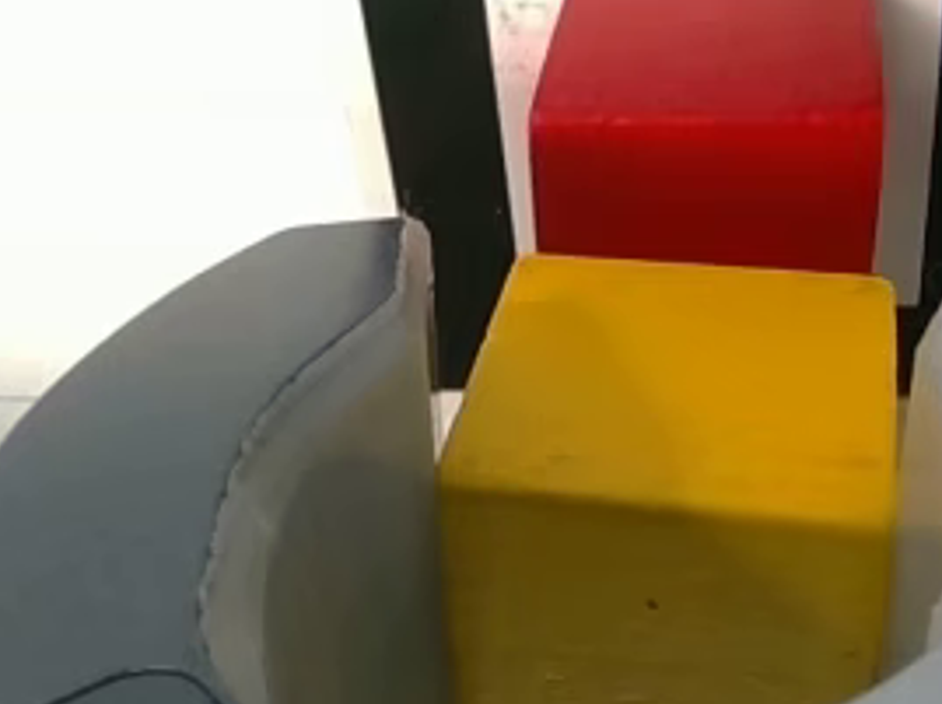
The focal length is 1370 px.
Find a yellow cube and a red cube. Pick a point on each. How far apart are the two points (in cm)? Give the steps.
Yellow cube: at (670, 506), depth ≈ 11.1 cm
Red cube: at (712, 120), depth ≈ 15.5 cm
Gap across the image ≈ 4.1 cm
Depth gap = 15.5 − 11.1 = 4.4 cm
Distance = √(gap across the image² + depth gap²) = √(4.1² + 4.4²) = 6.0 cm
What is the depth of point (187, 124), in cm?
21.5
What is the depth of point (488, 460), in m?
0.12
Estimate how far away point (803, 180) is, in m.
0.16
